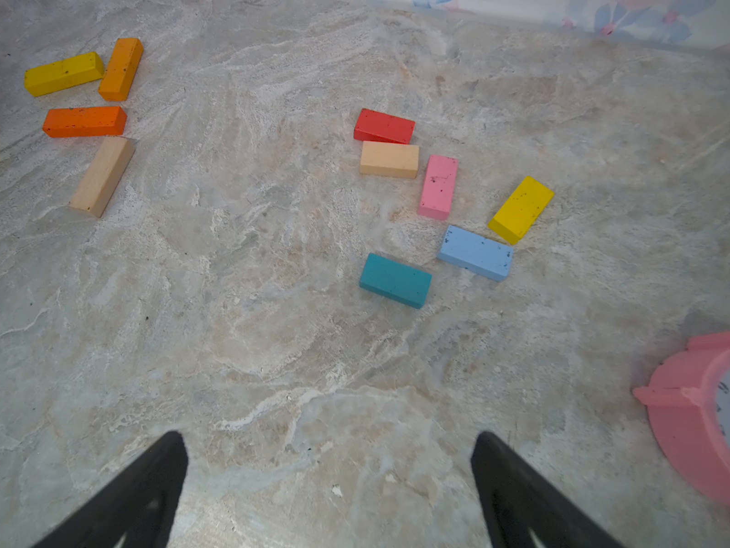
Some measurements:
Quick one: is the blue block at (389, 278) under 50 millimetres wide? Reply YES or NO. YES
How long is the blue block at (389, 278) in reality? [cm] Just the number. 6.0
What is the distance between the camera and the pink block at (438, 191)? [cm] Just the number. 30.6
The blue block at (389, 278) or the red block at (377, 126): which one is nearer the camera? blue block
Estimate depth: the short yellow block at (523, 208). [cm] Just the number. 29.4
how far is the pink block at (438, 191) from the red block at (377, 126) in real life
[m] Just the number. 0.097
